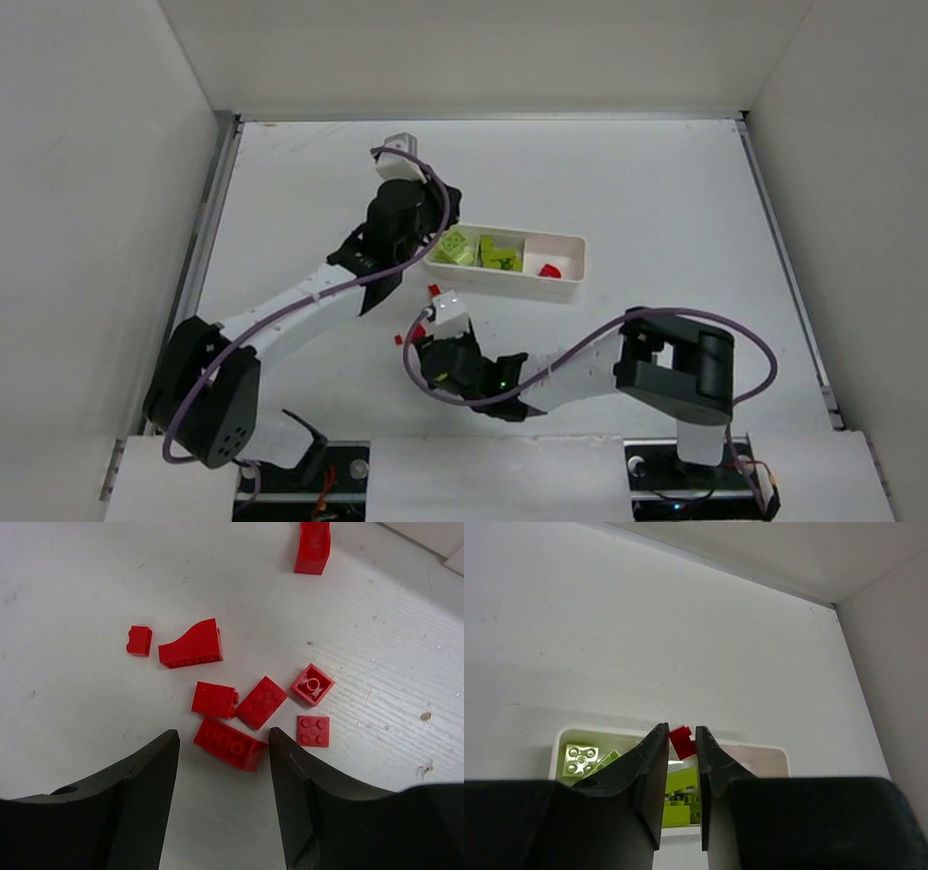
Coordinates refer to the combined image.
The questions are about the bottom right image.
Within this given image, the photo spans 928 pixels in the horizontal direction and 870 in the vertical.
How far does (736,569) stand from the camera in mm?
568

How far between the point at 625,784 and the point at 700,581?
0.479 m

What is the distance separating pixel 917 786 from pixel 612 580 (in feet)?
2.388

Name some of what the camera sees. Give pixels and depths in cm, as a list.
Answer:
- small red lego (679, 739): 14.1 cm

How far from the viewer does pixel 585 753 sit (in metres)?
0.284

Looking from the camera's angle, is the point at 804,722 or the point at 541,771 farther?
the point at 804,722

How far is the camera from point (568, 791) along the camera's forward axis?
36 mm

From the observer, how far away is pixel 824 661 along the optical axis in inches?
24.77

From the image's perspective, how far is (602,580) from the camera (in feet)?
1.277

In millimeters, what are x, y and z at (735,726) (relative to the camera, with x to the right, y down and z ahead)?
(57, 41, 430)

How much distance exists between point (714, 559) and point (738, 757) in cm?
38.3

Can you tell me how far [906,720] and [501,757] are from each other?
0.752m

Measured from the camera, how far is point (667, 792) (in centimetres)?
30.4

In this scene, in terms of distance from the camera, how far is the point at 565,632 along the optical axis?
13.31 inches

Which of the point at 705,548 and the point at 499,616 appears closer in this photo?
the point at 499,616

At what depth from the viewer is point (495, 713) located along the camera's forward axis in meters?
0.275

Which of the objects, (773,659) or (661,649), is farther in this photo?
(773,659)

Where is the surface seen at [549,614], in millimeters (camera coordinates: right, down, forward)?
(-176, -101, 334)
